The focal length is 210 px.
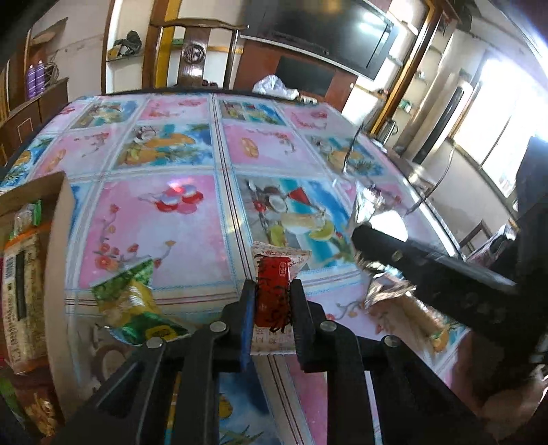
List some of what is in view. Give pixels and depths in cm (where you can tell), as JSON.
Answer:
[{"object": "green snack packet", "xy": [134, 301], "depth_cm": 9.3}, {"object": "wooden chair", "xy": [195, 55]}, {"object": "small red snack packet", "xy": [273, 291], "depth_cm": 11.2}, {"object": "cardboard box", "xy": [58, 219]}]

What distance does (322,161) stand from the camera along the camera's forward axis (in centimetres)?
31.4

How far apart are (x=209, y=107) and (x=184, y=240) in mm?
312

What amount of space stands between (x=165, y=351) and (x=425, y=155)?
2.99 metres

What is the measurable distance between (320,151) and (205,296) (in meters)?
0.29

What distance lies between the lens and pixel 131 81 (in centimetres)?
85.7

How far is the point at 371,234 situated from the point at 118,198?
0.22 m

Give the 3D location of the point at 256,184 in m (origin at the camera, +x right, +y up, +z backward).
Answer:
(-0.019, 0.051, -0.229)

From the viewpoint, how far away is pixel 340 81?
4.743 ft

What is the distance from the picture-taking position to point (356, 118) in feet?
6.14

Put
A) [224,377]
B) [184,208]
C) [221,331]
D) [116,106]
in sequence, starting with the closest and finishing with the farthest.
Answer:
[221,331] → [224,377] → [184,208] → [116,106]

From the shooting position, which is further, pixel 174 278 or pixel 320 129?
pixel 320 129

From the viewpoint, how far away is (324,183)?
0.895ft

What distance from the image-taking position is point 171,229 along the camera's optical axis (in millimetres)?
163

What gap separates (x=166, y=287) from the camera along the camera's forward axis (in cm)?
13.2

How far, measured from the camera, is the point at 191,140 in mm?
256

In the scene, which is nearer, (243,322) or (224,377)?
(243,322)

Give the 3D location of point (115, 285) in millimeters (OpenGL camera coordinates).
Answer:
(-100, -35, -103)
